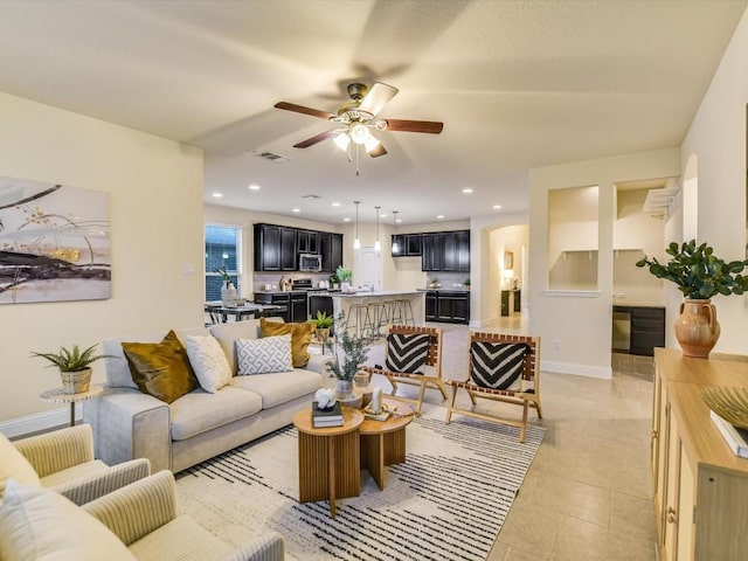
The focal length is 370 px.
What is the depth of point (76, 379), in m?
2.250
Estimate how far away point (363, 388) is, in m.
2.639
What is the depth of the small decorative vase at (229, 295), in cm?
603.9
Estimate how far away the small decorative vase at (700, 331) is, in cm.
191.9
